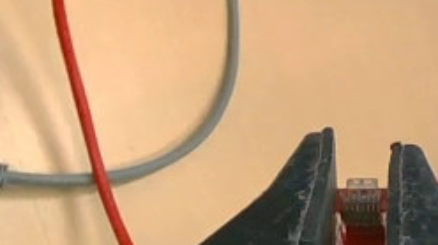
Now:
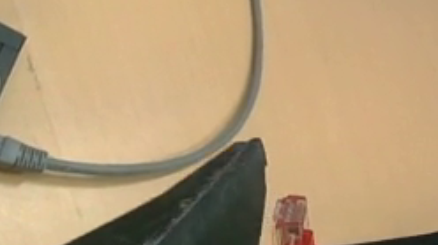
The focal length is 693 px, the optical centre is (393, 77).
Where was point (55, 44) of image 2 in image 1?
[13, 43]
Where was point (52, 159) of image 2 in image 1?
[12, 172]
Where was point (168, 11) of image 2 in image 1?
out of view
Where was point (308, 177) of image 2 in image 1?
hidden
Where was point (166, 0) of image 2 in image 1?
out of view
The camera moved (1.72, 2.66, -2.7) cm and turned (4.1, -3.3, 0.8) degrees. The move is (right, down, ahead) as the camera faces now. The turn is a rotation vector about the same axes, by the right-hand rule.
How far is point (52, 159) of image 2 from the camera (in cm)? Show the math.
Same point in image 1: (12, 172)
Lens distortion: small
Without the rotation = (12, 172) rotated by (-4.1, 3.3, -0.8) degrees = (60, 225)
Parallax in y = 225 - 159 = 66 px
Pixels from centre = 225 - 77 = 148 px
Depth = (focal length * move down - pixels from centre * move ahead) / parallax = (693 * 2.66 - 148 * (-2.7)) / 66 = (1843.38 - (-399.6)) / 66 = 2242.98 / 66 = 34.0 cm
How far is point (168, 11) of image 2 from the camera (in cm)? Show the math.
Same point in image 1: out of view, so can't triangulate
Depth by eye: about 45.0 cm
